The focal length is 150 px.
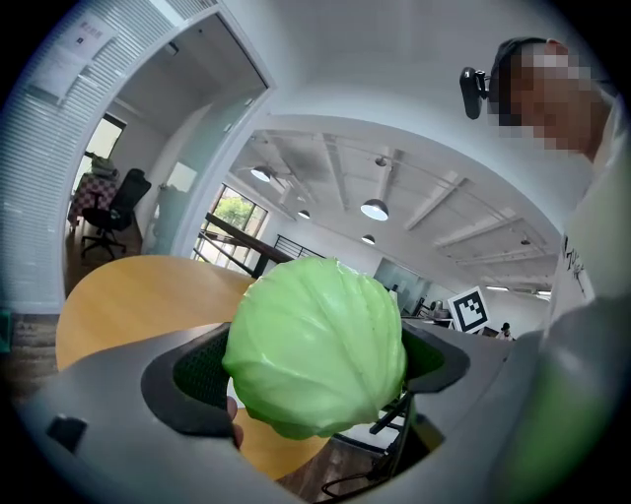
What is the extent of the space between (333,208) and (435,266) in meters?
5.29

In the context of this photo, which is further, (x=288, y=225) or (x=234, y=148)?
(x=288, y=225)

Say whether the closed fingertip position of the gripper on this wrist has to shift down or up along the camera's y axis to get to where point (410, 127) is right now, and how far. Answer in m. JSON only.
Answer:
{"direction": "up", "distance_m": 0.932}

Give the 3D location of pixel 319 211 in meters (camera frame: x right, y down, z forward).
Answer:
(0.213, -1.819, 6.879)

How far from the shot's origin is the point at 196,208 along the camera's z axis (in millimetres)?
1042

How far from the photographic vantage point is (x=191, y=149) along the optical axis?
3.557ft

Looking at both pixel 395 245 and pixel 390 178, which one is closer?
pixel 390 178

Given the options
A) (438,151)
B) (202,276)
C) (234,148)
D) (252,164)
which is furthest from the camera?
(252,164)

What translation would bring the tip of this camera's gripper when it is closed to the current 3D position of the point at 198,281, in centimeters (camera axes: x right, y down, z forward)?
(-54.4, 9.3, 46.1)

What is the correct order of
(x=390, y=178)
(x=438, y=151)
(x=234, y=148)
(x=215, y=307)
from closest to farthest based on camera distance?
(x=215, y=307) → (x=438, y=151) → (x=234, y=148) → (x=390, y=178)

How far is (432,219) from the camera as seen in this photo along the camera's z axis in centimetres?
417.9

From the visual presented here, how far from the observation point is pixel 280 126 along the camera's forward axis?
1333 mm

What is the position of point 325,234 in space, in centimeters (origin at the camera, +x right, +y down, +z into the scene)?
(47.7, -67.5, 674.5)

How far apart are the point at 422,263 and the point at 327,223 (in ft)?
15.13

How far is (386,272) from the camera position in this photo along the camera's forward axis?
6.27m

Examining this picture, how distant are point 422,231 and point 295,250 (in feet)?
18.47

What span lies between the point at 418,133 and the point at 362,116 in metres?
0.44

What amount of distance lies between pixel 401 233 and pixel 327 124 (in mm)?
6038

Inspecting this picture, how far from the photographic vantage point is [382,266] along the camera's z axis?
6336 millimetres

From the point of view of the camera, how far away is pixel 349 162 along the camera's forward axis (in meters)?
3.60

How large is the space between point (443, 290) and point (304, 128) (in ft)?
26.07

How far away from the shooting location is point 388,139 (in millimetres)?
962

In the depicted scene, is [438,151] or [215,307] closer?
[215,307]

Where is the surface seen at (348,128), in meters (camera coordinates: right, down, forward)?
(0.283, -1.039, 1.045)

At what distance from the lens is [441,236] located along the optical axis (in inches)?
188.64

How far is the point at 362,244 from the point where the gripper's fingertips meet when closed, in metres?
6.55

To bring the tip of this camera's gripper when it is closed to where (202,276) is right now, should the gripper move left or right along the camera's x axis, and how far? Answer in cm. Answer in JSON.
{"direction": "left", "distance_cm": 57.4}
